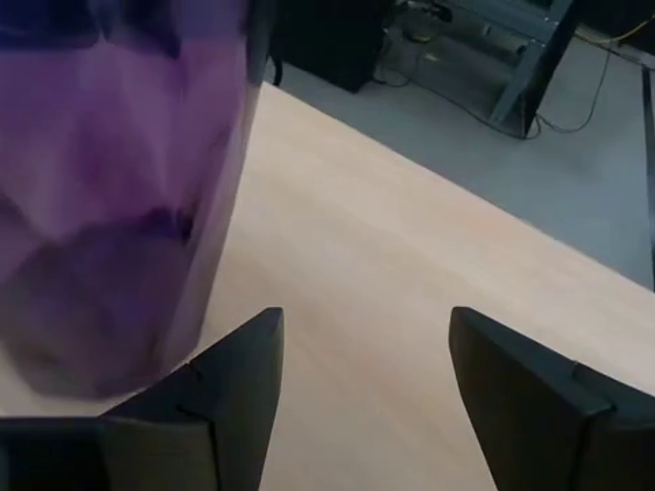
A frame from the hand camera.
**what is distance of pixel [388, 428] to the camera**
14.0 centimetres

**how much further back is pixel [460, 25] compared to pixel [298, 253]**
222.2 centimetres

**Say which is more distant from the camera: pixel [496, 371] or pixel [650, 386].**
Pixel [650, 386]

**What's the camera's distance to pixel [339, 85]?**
225.9 centimetres

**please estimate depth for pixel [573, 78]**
302.6 centimetres

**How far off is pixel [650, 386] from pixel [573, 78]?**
347.2 centimetres

